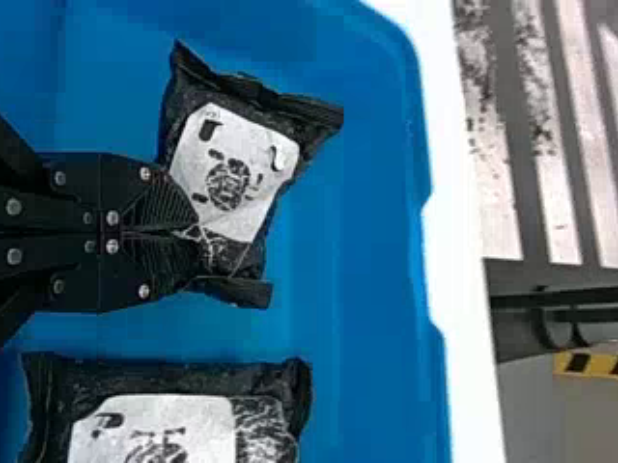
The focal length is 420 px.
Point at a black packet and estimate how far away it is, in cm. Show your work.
Position in the image: (132, 411)
Opposite edges: (31, 408), (309, 408)
Size in pixels = 309 − 31 = 278 px
True size ≈ 12.4 cm
Depth = focal length × true size / size in pixels = 420 × 12.4 / 278 = 18.7 cm
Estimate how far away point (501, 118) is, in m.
2.18
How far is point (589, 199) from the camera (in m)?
2.77
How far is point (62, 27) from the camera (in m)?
0.22
